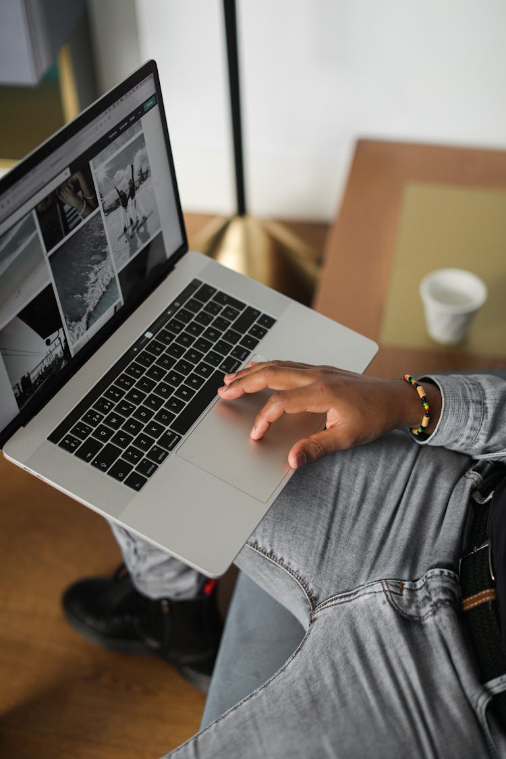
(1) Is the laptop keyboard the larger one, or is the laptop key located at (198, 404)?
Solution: laptop keyboard
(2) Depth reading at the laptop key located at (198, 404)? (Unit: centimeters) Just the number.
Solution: 115.1
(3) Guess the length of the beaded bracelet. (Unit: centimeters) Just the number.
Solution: 6.9
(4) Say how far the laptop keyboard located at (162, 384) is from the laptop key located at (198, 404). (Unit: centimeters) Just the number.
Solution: 4.6
